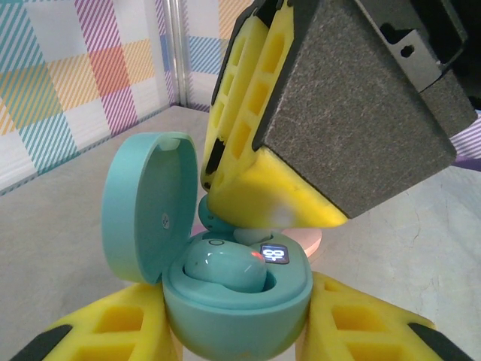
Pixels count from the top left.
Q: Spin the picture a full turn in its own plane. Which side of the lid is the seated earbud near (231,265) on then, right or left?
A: Right.
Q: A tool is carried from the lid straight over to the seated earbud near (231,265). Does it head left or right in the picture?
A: Right.
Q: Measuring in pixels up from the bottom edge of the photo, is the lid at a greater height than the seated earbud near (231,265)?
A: Yes.
